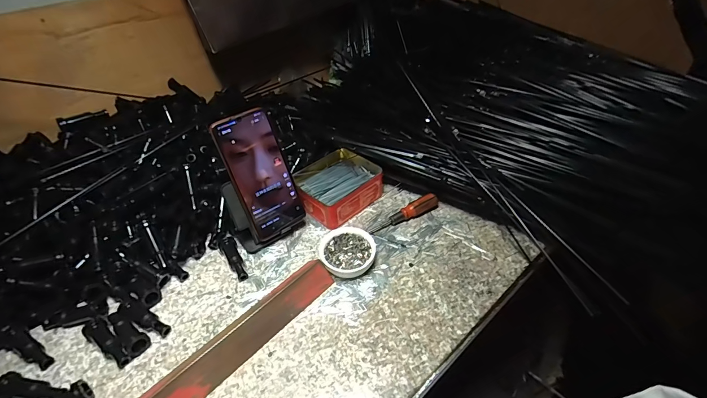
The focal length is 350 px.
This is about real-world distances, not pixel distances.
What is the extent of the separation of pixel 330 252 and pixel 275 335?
0.405ft

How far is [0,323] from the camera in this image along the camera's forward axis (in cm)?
40.9

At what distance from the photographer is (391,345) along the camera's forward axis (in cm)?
38.9

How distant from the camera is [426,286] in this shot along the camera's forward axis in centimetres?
44.4

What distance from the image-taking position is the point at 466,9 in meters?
0.642

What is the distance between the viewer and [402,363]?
0.374 metres

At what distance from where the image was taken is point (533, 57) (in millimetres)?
527

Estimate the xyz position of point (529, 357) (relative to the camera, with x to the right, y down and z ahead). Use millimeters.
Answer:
(414, 371, 822)

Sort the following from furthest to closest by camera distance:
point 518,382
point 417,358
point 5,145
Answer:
point 518,382, point 5,145, point 417,358

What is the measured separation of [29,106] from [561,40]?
82.6 cm

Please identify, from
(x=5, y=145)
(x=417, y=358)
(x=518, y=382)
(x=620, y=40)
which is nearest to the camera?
(x=417, y=358)

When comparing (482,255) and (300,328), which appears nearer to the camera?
(300,328)

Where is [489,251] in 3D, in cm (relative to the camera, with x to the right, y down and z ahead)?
(18.8, 7.3, 48.3)

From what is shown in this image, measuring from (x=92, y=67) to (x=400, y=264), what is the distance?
1.759 feet

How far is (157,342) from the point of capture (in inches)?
15.81

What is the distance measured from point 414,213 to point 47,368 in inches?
18.85

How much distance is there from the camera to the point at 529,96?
50.2cm

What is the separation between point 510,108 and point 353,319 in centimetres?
36.9

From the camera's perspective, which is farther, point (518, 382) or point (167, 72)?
point (518, 382)

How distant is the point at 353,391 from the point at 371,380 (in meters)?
0.022

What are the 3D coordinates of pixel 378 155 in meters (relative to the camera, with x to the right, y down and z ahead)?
(0.039, -0.070, 0.556)

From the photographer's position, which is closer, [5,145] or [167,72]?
[5,145]

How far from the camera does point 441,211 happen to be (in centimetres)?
54.8
